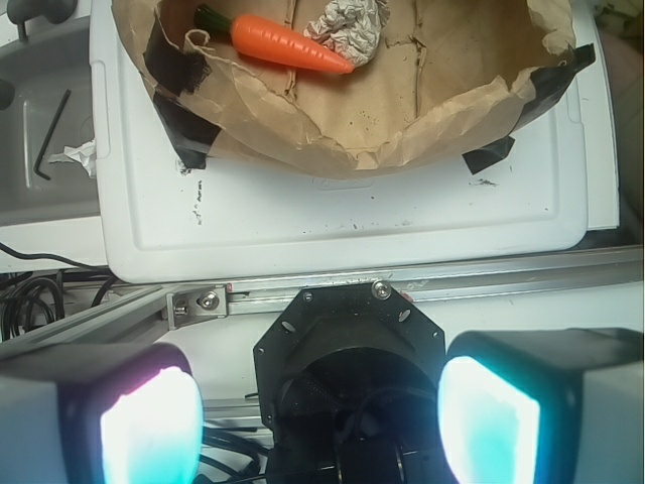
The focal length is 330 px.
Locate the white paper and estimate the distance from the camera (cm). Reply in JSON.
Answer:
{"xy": [352, 26], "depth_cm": 23.5}

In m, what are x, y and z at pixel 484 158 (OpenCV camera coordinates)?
(0.152, -0.075, 0.279)

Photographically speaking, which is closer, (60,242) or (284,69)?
(284,69)

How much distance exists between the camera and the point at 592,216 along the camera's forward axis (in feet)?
0.952

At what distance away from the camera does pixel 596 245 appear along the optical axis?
0.974ft

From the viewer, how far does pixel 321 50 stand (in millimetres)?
245

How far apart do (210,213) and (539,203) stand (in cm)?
30.7

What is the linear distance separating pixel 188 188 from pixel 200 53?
0.171m

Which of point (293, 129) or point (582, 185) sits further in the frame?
point (582, 185)

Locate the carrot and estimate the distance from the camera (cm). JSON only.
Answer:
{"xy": [290, 45], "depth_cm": 24.8}

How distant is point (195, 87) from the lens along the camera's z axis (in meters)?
0.177

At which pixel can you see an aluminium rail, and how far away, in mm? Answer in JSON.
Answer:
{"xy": [434, 281], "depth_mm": 308}

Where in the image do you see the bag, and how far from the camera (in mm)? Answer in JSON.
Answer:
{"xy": [454, 111], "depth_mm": 170}

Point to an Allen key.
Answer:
(48, 136)

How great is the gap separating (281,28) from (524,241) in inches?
10.88

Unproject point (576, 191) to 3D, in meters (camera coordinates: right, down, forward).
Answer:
(0.250, -0.051, 0.290)

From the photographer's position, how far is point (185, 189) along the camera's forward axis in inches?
12.55

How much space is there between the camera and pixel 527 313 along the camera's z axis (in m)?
0.307

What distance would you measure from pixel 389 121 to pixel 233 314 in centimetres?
22.8

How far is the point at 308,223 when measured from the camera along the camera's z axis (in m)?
0.310

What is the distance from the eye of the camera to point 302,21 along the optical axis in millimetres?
259

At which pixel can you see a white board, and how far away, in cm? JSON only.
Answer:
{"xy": [333, 223], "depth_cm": 30.9}

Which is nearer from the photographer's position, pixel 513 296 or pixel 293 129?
pixel 293 129
